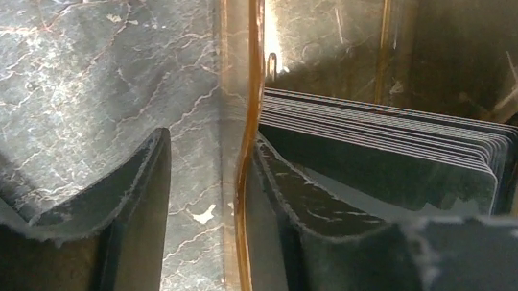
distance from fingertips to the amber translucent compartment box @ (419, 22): 95 millimeters
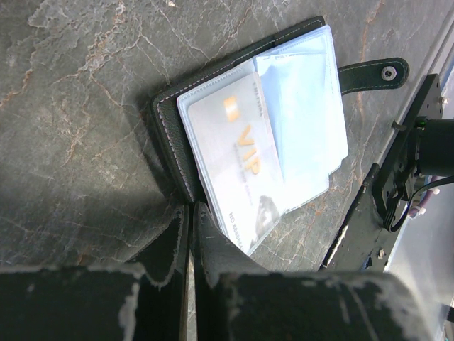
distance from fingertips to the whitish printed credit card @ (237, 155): 37 millimeters
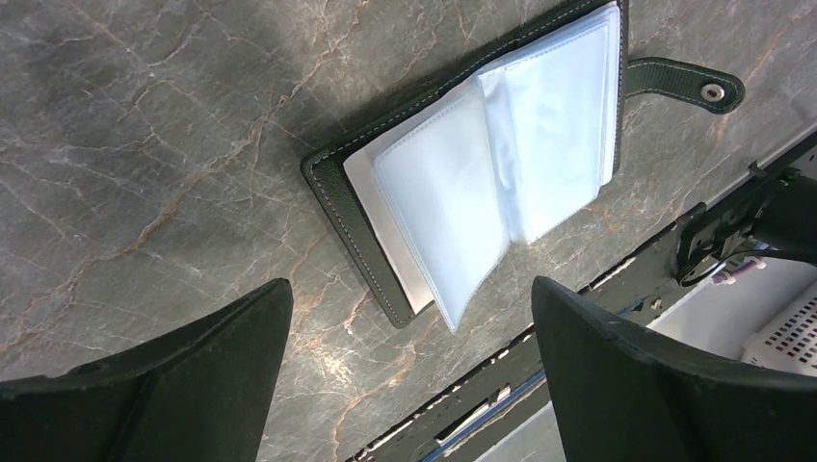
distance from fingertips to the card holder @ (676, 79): 167 millimeters
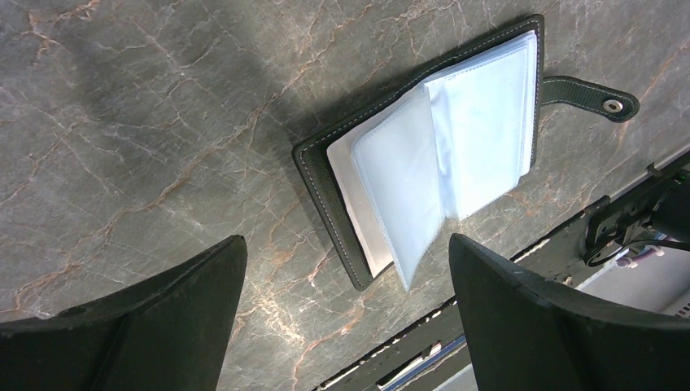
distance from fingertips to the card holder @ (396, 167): 49 millimeters
